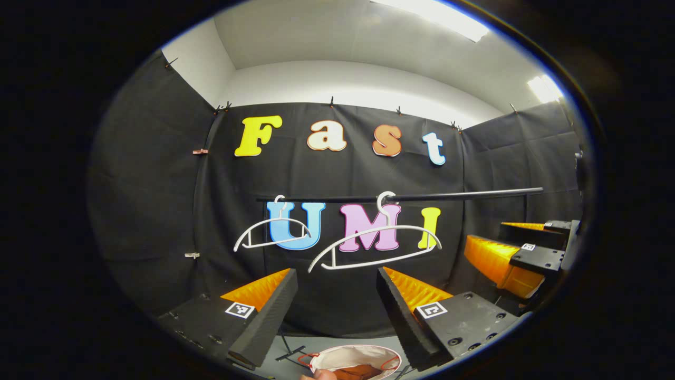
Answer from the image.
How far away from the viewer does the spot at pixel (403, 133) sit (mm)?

Approximately 1028 millimetres.

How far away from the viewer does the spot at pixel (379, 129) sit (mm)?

Approximately 1018 millimetres.

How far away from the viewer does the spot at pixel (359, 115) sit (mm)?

Approximately 1026 millimetres.

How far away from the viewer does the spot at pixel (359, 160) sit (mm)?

Approximately 975 millimetres.

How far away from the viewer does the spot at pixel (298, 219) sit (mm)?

Approximately 901 millimetres.

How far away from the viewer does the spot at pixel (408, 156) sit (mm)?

Approximately 1007 millimetres.

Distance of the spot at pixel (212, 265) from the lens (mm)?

It's 753 millimetres away.

